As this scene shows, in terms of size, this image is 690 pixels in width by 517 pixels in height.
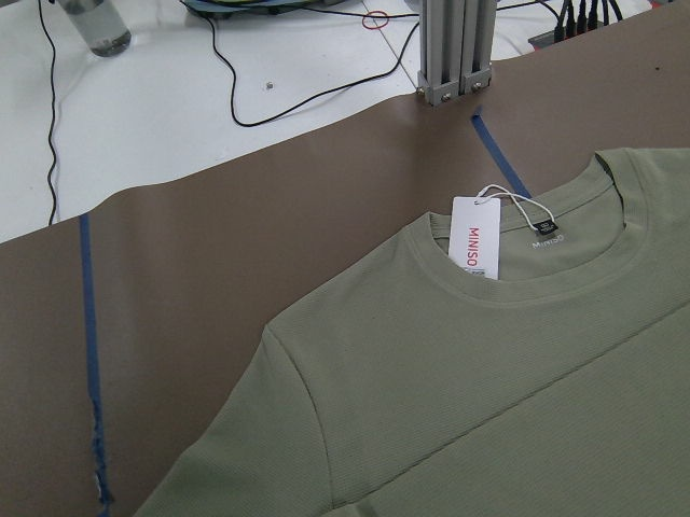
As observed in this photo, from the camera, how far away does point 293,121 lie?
0.672m

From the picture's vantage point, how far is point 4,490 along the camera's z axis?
37.9 centimetres

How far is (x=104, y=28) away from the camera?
773 millimetres

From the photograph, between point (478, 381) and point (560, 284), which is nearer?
point (478, 381)

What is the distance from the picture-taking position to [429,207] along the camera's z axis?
44.9cm

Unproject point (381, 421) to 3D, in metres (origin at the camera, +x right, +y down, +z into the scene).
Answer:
(0.025, 0.120, 0.361)

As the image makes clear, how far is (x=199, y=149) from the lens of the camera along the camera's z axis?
671mm

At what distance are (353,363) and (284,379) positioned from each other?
5.5 cm

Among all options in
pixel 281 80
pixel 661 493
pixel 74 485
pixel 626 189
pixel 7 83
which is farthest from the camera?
pixel 7 83

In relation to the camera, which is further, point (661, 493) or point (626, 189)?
point (626, 189)

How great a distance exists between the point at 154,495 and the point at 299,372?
0.442 ft

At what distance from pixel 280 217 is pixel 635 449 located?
33.2 centimetres

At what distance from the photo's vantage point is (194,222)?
1.572ft

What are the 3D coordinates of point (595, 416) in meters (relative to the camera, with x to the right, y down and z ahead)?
(0.171, 0.109, 0.341)

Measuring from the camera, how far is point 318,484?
1.140ft

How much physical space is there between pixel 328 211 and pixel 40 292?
28.0cm

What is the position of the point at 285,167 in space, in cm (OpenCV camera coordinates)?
(-6.1, -8.9, 49.7)

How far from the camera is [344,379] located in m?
0.381

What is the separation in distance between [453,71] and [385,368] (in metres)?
0.287

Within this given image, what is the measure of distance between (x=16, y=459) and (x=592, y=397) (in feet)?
1.434

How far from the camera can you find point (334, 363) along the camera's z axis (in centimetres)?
38.8

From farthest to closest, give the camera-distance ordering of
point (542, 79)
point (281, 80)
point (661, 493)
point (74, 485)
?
1. point (281, 80)
2. point (542, 79)
3. point (74, 485)
4. point (661, 493)

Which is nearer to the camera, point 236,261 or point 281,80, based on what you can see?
point 236,261
